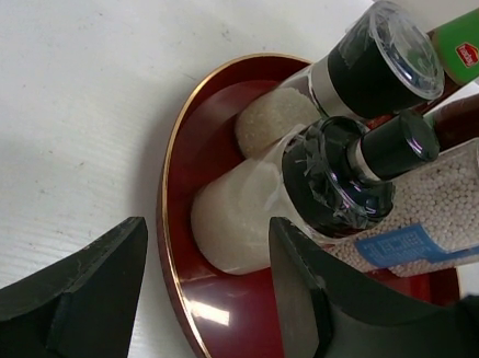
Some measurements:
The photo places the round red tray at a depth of 0.263 m.
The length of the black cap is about 0.031 m.
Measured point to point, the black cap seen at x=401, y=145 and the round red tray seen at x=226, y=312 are 0.149 m apart.
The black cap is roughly 0.022 m across.
